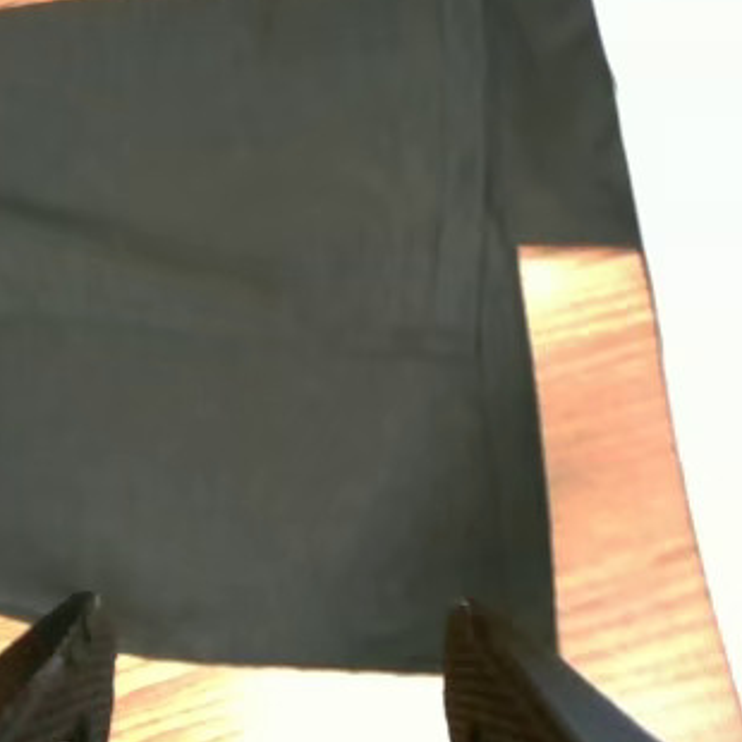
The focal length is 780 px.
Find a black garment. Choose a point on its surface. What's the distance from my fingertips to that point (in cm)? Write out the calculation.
Where the fingertips would meet: pixel (273, 638), depth: about 9.5 cm
Black garment: pixel (20, 297), depth: about 38.2 cm
Ahead = object depth - fingertip depth = 38.2 - 9.5 = 28.7 cm
Right of the fingertips: about -12.5 cm
Down from the fingertips: about -6.2 cm
Total distance = sqrt(ahead^2 + right^2 + down^2) = sqrt(28.7^2 + (-12.5)^2 + (-6.2)^2) = 31.9 cm
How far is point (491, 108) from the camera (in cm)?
32.9
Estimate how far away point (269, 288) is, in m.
0.355
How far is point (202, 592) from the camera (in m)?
0.367
